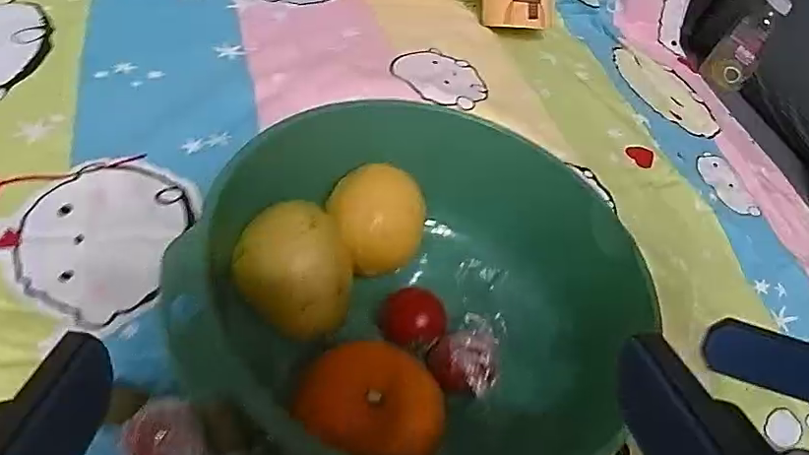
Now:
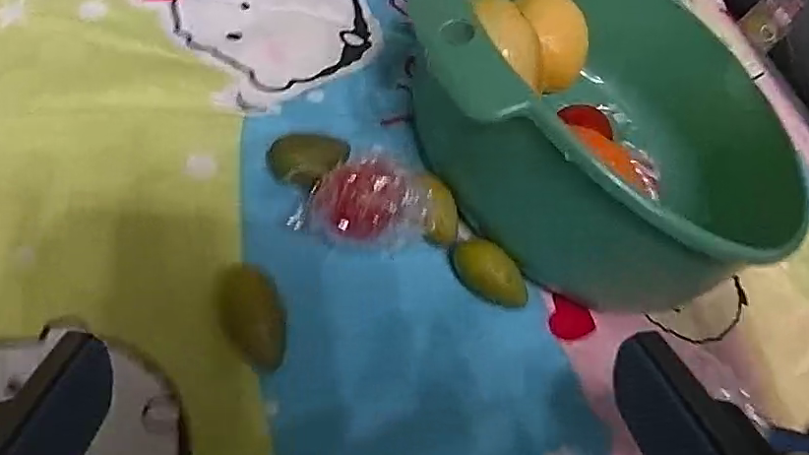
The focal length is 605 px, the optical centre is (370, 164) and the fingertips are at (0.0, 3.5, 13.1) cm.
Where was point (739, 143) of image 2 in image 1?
[597, 294]
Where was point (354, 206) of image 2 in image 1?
out of view
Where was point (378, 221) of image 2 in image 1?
out of view
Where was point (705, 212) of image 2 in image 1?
[570, 371]
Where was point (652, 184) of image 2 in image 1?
[477, 371]
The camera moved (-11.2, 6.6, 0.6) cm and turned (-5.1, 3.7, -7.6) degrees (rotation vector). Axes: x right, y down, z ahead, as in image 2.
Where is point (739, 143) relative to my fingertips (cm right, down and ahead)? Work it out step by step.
In image 1: (597, 294)
Lens distortion: too large to triangulate
Depth ≈ 29.0 cm
Right of the camera ≈ 20.4 cm
Down from the camera ≈ -1.2 cm
Offset = (right, down, depth) − fingertips = (20.4, -1.2, 29.0) − (0.0, 3.5, 13.1) = (20.4, -4.7, 15.9) cm
Between the fingers? no
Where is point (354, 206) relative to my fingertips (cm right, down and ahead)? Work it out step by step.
In image 1: out of view, so can't triangulate
Depth ≈ 20.1 cm
Right of the camera = (x − centre x) × depth / focal length = (354 − 370) × 20.1 / 605 = -0.5 cm
Down from the camera = (y − centre y) × depth / focal length = (206 − 164) × 20.1 / 605 = 1.4 cm
Offset = (right, down, depth) − fingertips = (-0.5, 1.4, 20.1) − (0.0, 3.5, 13.1) = (-0.5, -2.1, 7.0) cm
Between the fingers? no
